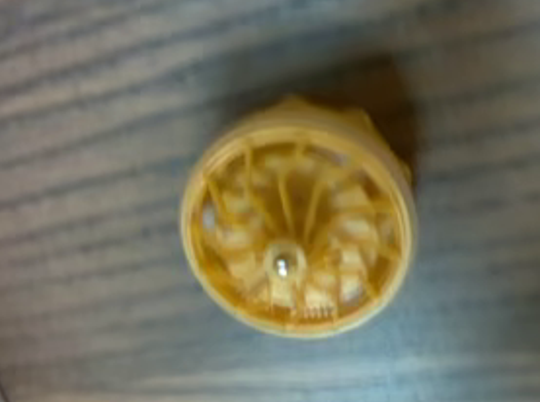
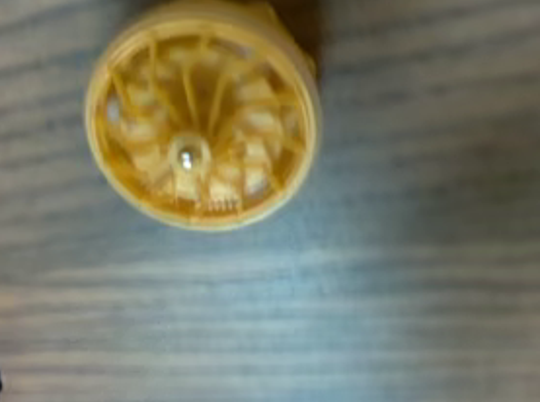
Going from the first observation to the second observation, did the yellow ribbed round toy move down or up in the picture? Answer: Up
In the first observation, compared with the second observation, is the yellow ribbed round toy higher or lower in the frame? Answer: Lower
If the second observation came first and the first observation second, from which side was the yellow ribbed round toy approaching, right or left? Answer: Left
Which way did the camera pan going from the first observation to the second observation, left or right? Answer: Right
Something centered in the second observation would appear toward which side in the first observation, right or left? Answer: Right
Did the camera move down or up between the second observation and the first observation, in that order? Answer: Up
